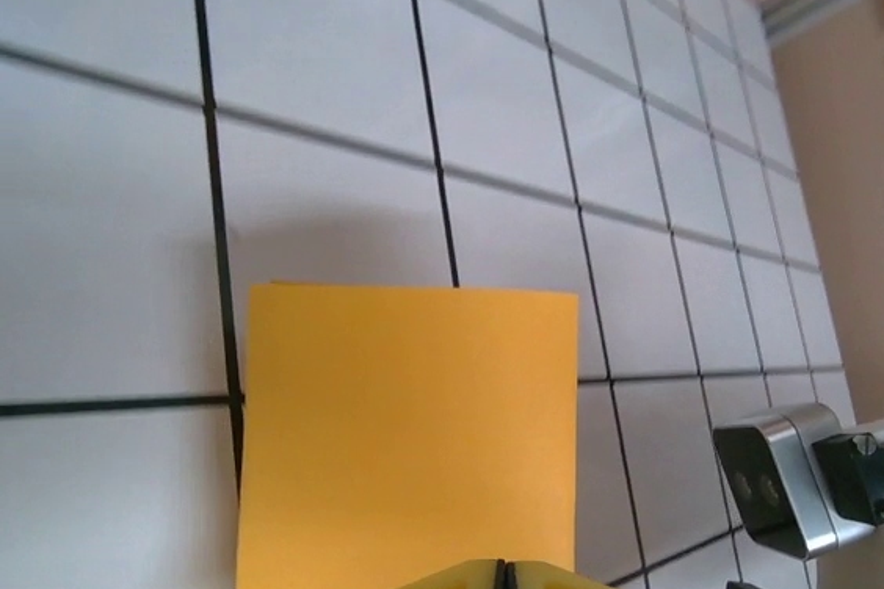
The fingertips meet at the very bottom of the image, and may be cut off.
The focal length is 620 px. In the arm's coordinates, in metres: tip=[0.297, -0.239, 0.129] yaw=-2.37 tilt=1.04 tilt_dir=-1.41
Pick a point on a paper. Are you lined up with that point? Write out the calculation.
Paper: pixel (409, 420)
Spot straight below the gripper: (230, 578)
Gap right in the image: about 0.028 m
Gap up in the image: about 0.042 m
Image right, in the arm's axes = (cos(yaw), sin(yaw)) = (cos(-2.37), sin(-2.37)) = (-0.717, -0.697)
Image up, in the arm's axes = (-sin(yaw), cos(yaw)) = (0.697, -0.717)
Move = gap right * image right + gap up * image up = 0.028 * (-0.717, -0.697) + 0.042 * (0.697, -0.717) = (0.009, -0.050) m
Target = tip + move = (0.297, -0.239) + (0.009, -0.050) = (0.306, -0.289) m
Length of the move = sqrt(0.009^2 + (-0.050)^2) = 0.051 m
Lined up (within 0.02 m)? 0.051 >= 0.02, so no
